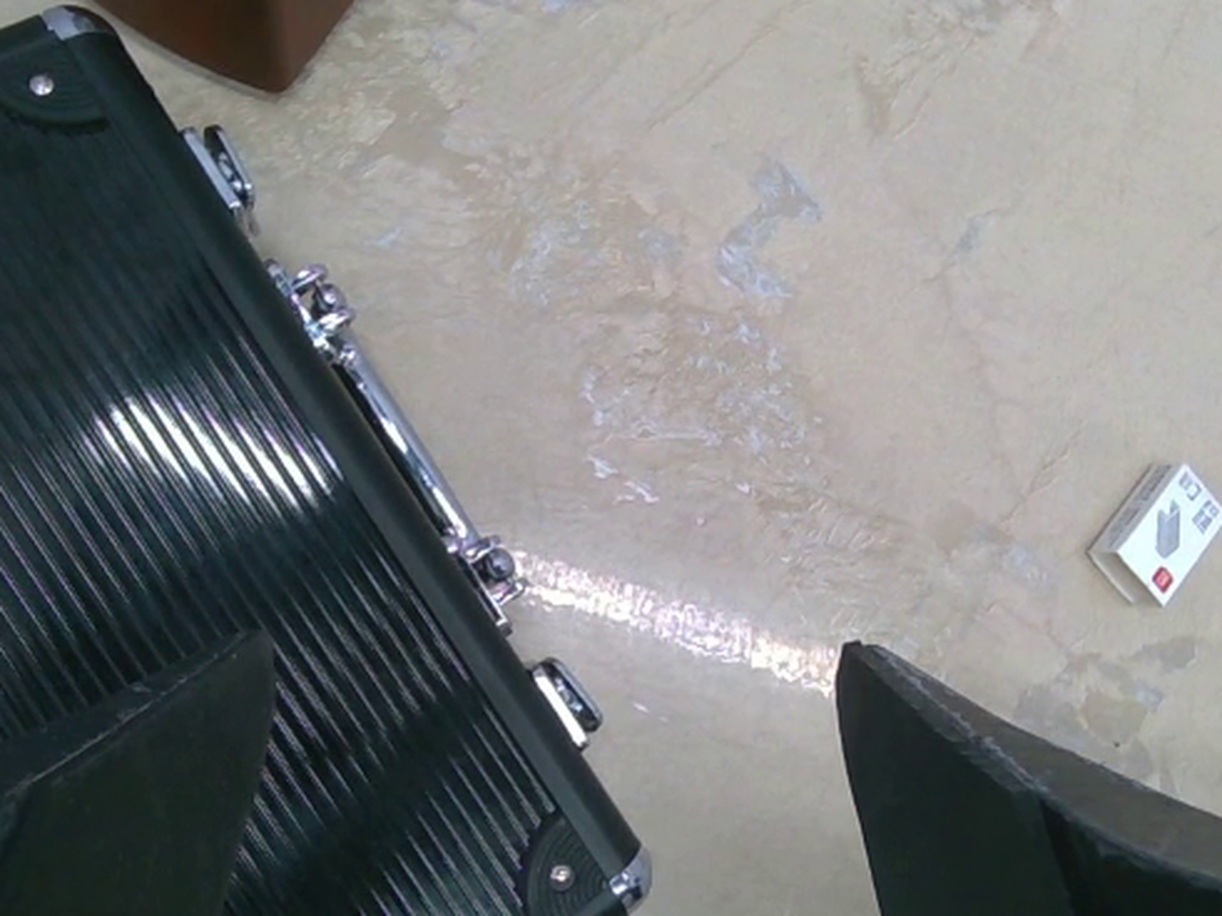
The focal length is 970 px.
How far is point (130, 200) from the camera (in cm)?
25.5
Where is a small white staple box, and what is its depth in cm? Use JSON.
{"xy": [1170, 518], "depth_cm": 38.3}
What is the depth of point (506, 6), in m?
0.358
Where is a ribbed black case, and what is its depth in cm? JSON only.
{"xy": [85, 461], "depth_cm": 24.4}
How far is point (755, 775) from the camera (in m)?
0.342
